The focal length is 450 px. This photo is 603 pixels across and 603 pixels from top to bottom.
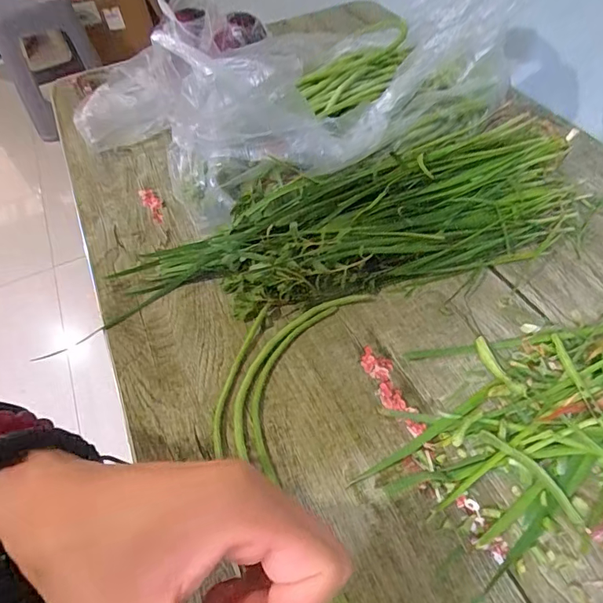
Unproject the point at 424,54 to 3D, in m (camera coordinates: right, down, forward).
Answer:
(0.123, -0.248, 0.446)

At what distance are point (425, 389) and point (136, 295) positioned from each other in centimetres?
28.2

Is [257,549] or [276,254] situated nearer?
[257,549]

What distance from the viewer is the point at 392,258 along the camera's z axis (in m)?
0.42

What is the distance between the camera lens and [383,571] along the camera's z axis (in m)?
0.28

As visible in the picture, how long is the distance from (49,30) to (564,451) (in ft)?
6.68

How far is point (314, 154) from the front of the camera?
457 mm

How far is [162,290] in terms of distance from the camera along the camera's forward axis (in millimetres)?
435

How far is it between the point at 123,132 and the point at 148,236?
18.5cm

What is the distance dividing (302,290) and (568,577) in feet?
0.91

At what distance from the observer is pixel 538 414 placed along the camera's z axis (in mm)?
328

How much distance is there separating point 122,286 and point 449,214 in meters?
0.33

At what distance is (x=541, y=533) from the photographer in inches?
11.30

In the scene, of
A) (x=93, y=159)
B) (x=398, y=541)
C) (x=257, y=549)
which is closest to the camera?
(x=257, y=549)

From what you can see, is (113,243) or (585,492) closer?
(585,492)

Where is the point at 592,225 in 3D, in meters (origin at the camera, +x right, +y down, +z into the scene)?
(0.291, -0.076, 0.446)

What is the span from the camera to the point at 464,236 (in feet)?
1.39

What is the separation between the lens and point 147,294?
433mm

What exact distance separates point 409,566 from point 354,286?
0.736 feet

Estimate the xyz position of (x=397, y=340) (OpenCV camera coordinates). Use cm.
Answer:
(8.3, 3.4, 38.6)

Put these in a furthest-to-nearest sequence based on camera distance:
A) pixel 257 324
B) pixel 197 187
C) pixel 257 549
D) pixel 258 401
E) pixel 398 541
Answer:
1. pixel 197 187
2. pixel 257 324
3. pixel 258 401
4. pixel 398 541
5. pixel 257 549

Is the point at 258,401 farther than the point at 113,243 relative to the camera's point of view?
No

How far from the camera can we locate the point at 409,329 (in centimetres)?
39.2
